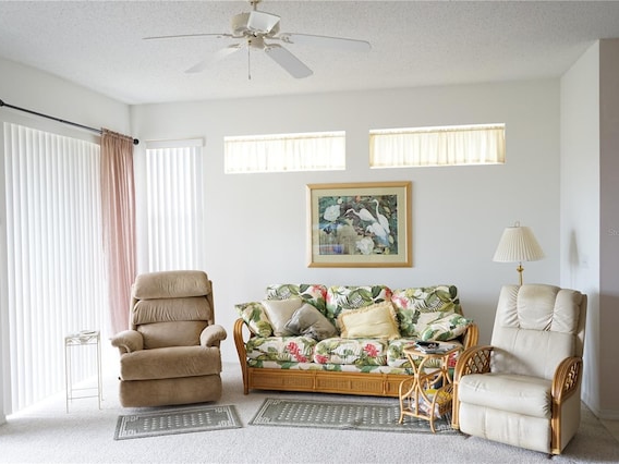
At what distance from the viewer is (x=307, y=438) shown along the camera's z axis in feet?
12.1

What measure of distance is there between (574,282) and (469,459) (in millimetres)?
2105

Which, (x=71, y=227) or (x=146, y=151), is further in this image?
(x=146, y=151)

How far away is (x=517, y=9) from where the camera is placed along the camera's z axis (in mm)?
3410

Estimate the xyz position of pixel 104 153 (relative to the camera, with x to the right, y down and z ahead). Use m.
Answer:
(-2.04, -0.78, 5.27)

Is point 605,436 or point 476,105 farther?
point 476,105

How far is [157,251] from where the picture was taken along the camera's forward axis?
5.96m

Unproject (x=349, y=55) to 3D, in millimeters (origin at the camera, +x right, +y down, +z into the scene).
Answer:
(315, -1406, 4261)

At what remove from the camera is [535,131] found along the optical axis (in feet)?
17.0

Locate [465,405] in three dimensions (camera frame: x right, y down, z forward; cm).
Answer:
(104, 116, 360)

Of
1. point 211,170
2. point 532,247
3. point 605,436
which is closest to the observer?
point 605,436

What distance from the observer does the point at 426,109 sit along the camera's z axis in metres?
5.35

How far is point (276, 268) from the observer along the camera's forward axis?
18.6 feet

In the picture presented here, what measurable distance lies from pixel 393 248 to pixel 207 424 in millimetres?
2494

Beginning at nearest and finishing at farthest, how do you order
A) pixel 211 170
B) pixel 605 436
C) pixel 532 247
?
pixel 605 436
pixel 532 247
pixel 211 170

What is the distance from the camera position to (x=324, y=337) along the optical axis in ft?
15.7

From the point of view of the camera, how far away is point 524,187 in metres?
5.20

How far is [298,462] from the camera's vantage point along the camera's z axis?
3.34 metres

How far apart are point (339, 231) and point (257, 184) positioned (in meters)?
1.02

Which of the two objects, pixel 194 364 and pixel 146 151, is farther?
pixel 146 151

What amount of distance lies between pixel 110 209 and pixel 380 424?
331 cm

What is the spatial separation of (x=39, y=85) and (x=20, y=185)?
0.90m

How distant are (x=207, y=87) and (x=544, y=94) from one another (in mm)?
3234
